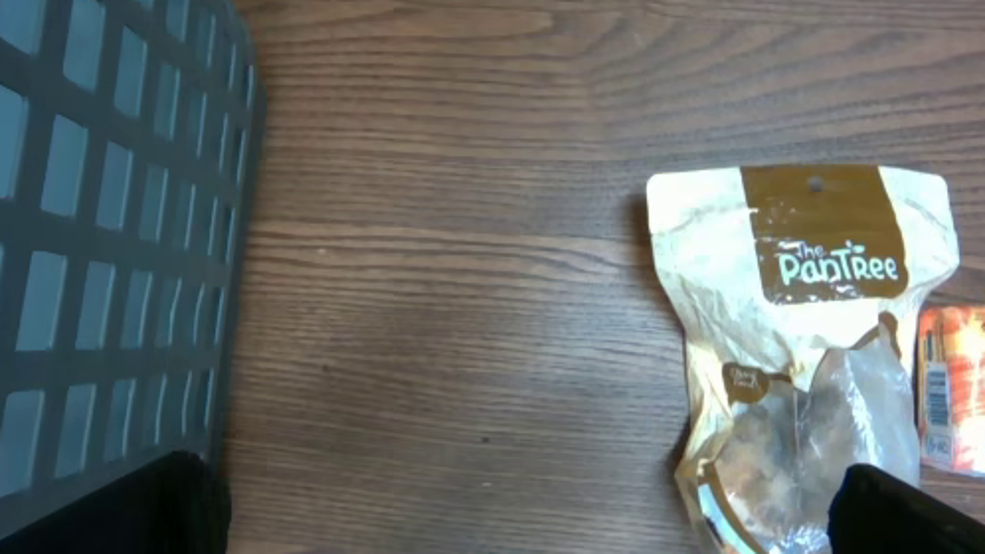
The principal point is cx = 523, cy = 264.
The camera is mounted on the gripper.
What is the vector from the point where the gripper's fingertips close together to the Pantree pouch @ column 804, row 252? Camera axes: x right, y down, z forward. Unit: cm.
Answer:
[12.4, -3.9, 18.6]
